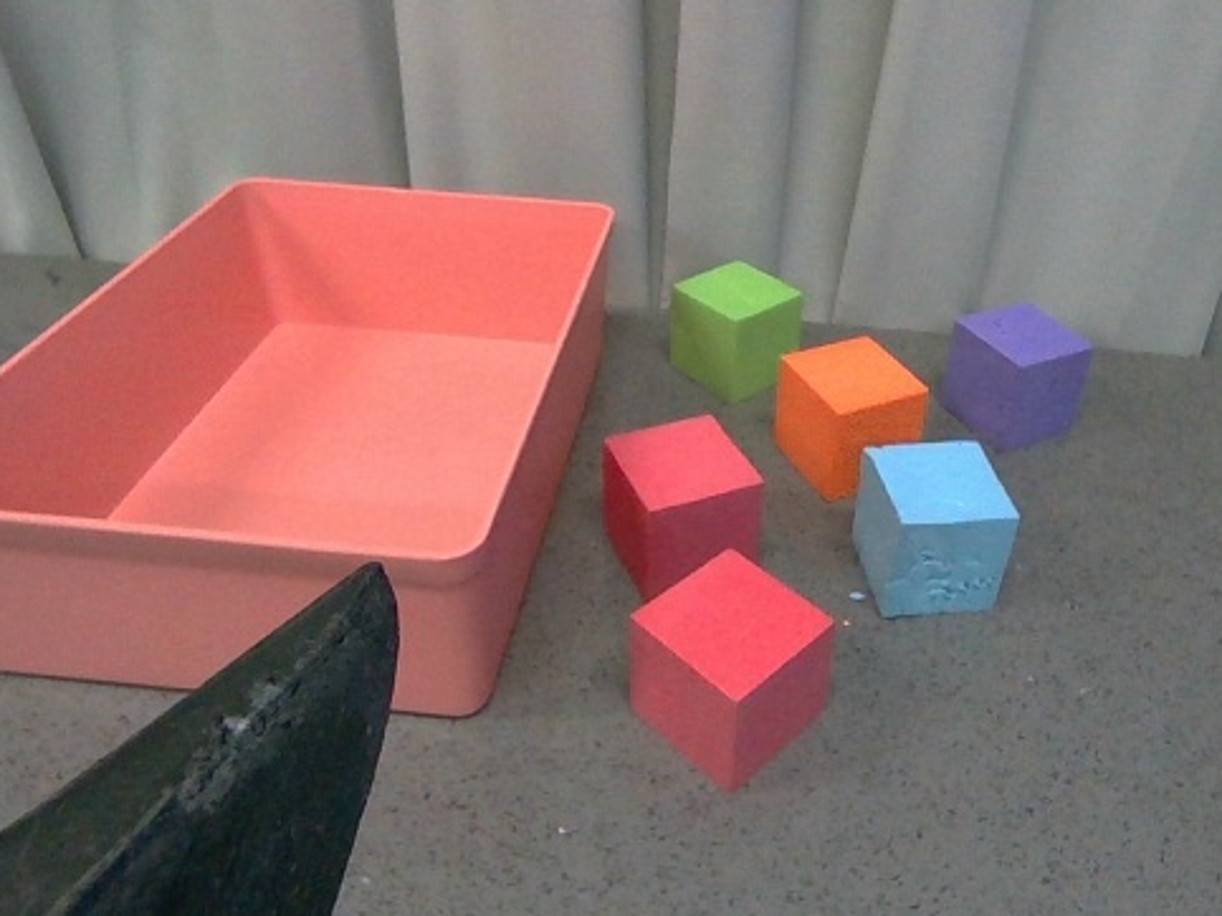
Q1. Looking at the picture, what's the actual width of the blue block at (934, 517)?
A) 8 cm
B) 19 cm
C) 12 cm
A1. A

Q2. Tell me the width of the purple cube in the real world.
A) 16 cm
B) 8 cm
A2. B

